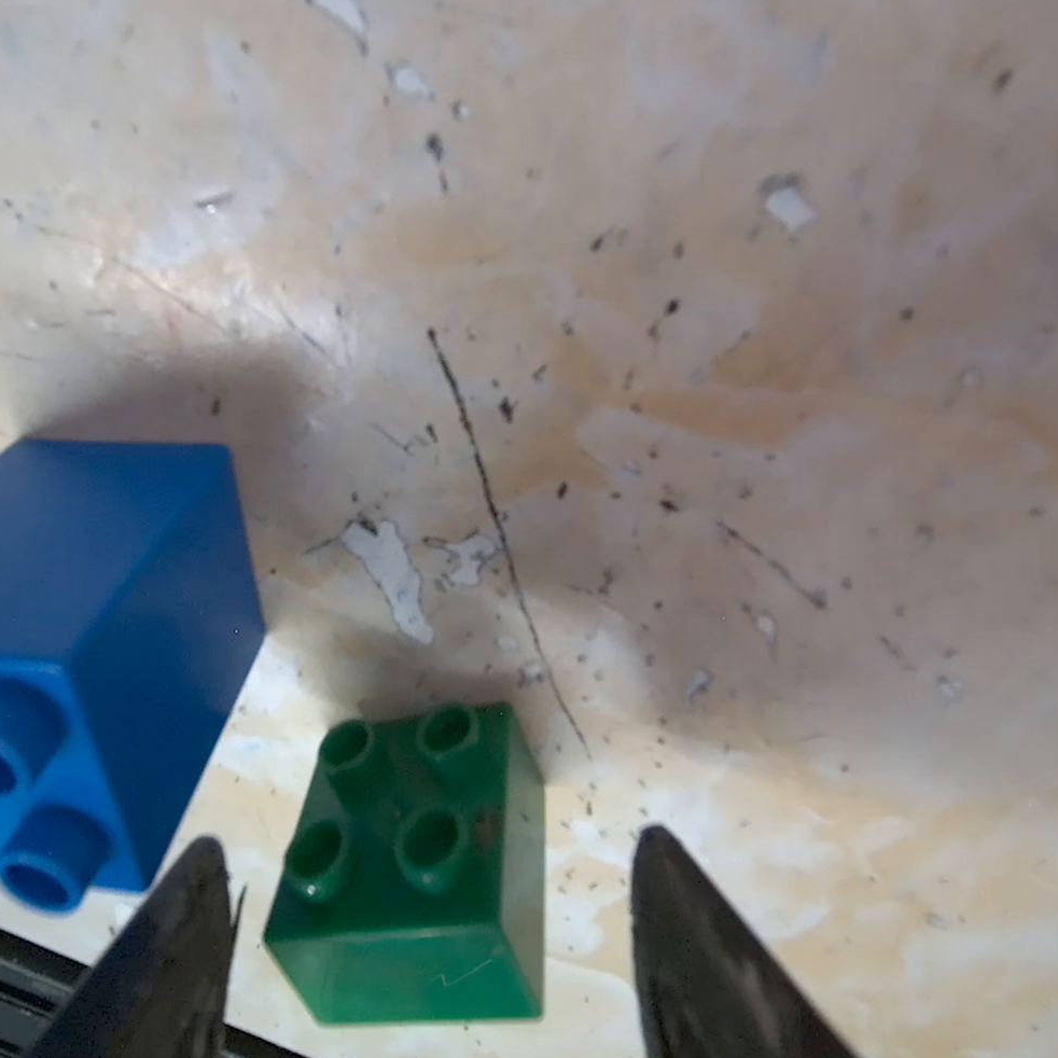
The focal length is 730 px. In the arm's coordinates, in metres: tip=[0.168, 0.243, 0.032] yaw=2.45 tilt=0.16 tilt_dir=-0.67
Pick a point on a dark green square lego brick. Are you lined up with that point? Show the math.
Dark green square lego brick: at (403, 935)
Going straight down, the gripper lands at: (432, 877)
Offset right in the image ≈ -0.001 m
Offset up in the image ≈ 0.003 m
Image right, in the arm's axes = (cos(yaw), sin(yaw)) = (cos(2.45), sin(2.45)) = (-0.770, 0.638)
Image up, in the arm's axes = (-sin(yaw), cos(yaw)) = (-0.638, -0.770)
Move = offset right × image right + offset up × image up = -0.001 × (-0.770, 0.638) + 0.003 × (-0.638, -0.770) = (-0.001, -0.003) m
Goal = tip + move = (0.168, 0.243) + (-0.001, -0.003) = (0.167, 0.240) m
Length of the move = √((-0.001)² + (-0.003)²) = 0.003 m
Lined up (within 0.02 m)? 0.003 < 0.02, so yes
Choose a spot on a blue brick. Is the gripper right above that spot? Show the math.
Blue brick: at (15, 670)
Going straight down, the gripper lands at: (432, 877)
Offset right in the image ≈ -0.034 m
Offset up in the image ≈ 0.043 m
Image right, in the arm's axes = (cos(yaw), sin(yaw)) = (cos(2.45), sin(2.45)) = (-0.770, 0.638)
Image up, in the arm's axes = (-sin(yaw), cos(yaw)) = (-0.638, -0.770)
Move = offset right × image right + offset up × image up = -0.034 × (-0.770, 0.638) + 0.043 × (-0.638, -0.770) = (-0.001, -0.055) m
Goal = tip + move = (0.168, 0.243) + (-0.001, -0.055) = (0.167, 0.188) m
Length of the move = √((-0.001)² + (-0.055)²) = 0.055 m
Lined up (within 0.02 m)? 0.055 ≥ 0.02, so no
